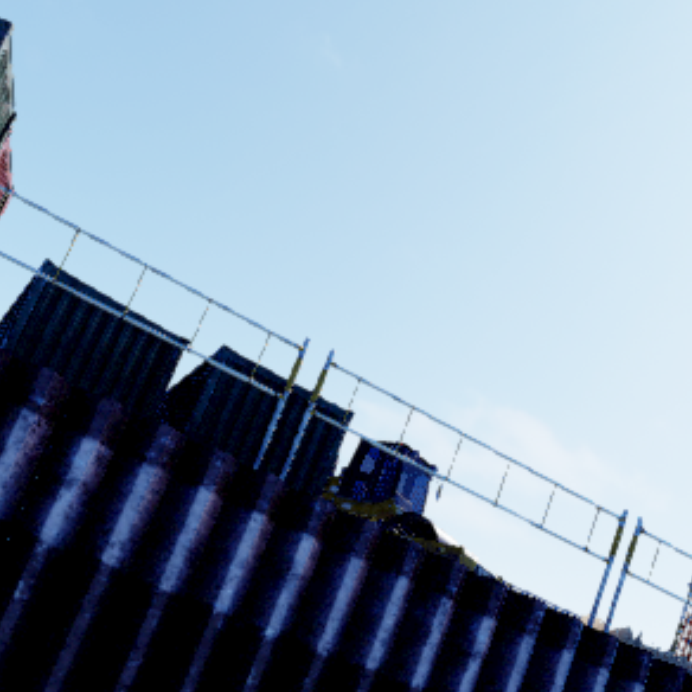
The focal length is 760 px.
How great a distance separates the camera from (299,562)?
20.7ft

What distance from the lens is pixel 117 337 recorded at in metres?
12.0

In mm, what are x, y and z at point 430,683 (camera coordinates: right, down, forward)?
(793, 3190, 6689)

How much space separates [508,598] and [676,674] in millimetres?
2204

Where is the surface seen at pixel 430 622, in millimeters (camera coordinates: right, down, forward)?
(776, 2579, 6702)

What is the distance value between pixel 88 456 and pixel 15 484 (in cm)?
59

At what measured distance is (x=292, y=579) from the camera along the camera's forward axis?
6.24 m

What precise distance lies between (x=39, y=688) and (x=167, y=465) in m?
2.01

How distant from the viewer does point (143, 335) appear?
12.2 m

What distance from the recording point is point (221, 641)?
5938 millimetres

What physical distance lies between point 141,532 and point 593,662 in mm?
4767

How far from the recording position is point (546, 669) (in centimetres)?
715

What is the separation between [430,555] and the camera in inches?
275

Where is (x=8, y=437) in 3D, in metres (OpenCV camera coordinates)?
(-2.58, 0.72, 5.59)

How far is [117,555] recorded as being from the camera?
5.69 meters

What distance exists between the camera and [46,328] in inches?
448
